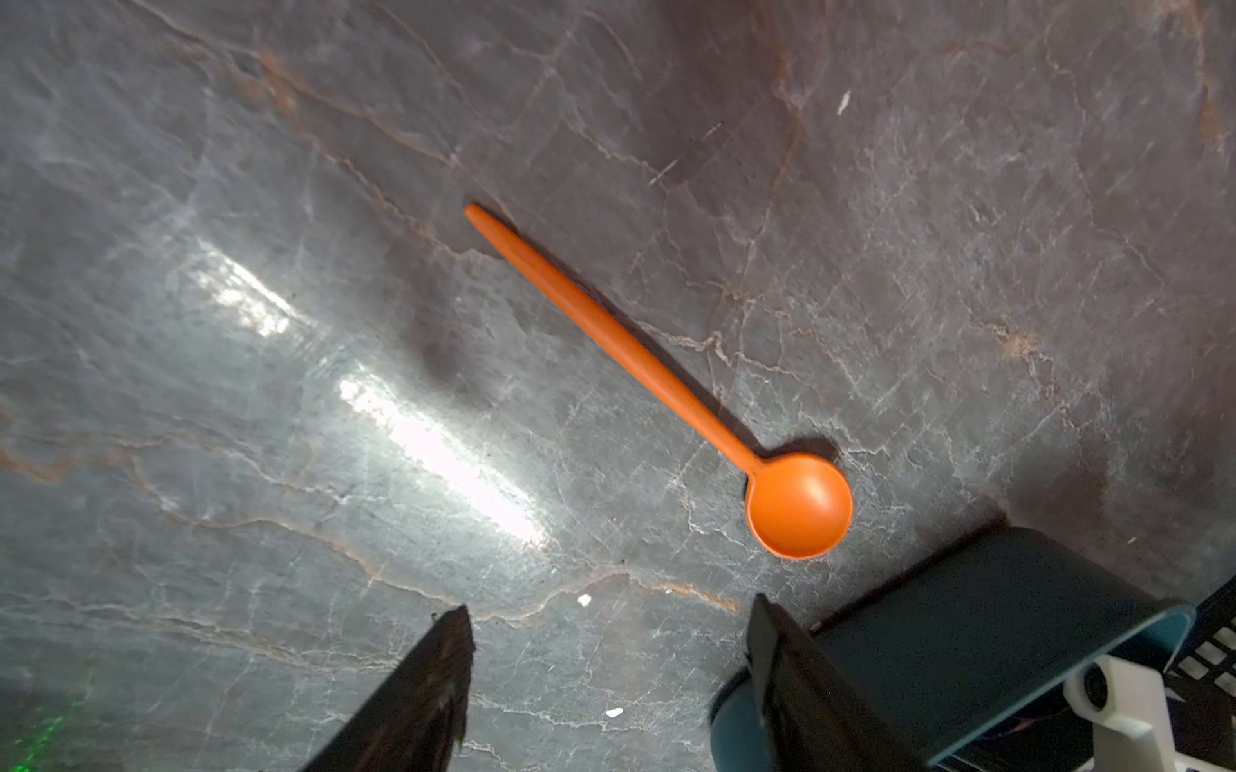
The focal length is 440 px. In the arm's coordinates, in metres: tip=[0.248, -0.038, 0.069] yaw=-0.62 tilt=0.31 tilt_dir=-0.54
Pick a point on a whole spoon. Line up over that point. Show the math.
Whole spoon: at (635, 348)
Spot straight below the gripper: (559, 467)
Error right in the picture: about 0.024 m
Error up in the picture: about 0.038 m
Picture right, in the arm's axes = (cos(yaw), sin(yaw)) = (cos(-0.62), sin(-0.62)) = (0.814, -0.581)
Picture up, in the arm's axes = (-sin(yaw), cos(yaw)) = (0.581, 0.814)
Move = error right * picture right + error up * picture up = 0.024 * (0.814, -0.581) + 0.038 * (0.581, 0.814) = (0.042, 0.017) m
Target = tip + move = (0.248, -0.038) + (0.042, 0.017) = (0.290, -0.021) m
Distance to move = sqrt(0.042^2 + 0.017^2) = 0.045 m
Lined up before the move (within 0.02 m)? 0.045 >= 0.02, so no
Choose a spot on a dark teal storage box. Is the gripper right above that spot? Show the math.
Dark teal storage box: at (1004, 634)
Spot straight below the gripper: (559, 467)
Error right in the picture: about 0.189 m
Error up in the picture: about -0.095 m
Picture right, in the arm's axes = (cos(yaw), sin(yaw)) = (cos(-0.62), sin(-0.62)) = (0.814, -0.581)
Picture up, in the arm's axes = (-sin(yaw), cos(yaw)) = (0.581, 0.814)
Move = error right * picture right + error up * picture up = 0.189 * (0.814, -0.581) + (-0.095) * (0.581, 0.814) = (0.099, -0.187) m
Target = tip + move = (0.248, -0.038) + (0.099, -0.187) = (0.347, -0.225) m
Distance to move = sqrt(0.099^2 + (-0.187)^2) = 0.212 m
Lined up (within 0.02 m)? 0.212 >= 0.02, so no
